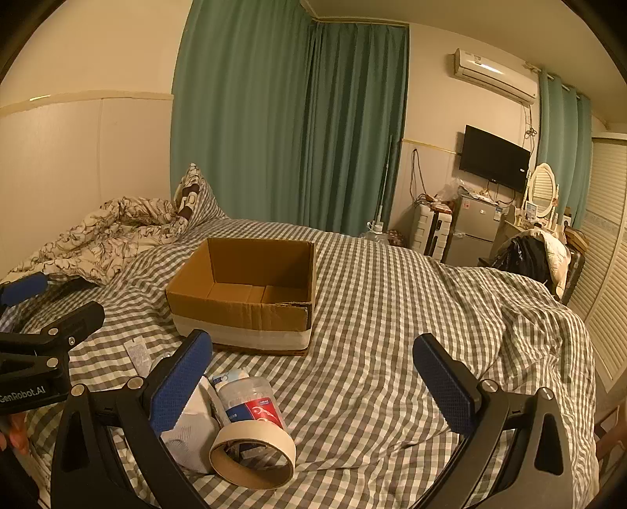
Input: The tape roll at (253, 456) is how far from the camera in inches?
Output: 8.0 inches
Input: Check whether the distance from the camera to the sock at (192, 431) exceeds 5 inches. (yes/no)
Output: Yes
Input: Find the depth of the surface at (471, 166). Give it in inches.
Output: 67.9 inches
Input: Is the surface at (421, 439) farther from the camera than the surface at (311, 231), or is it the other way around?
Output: The surface at (311, 231)
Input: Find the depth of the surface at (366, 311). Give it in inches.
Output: 17.8 inches
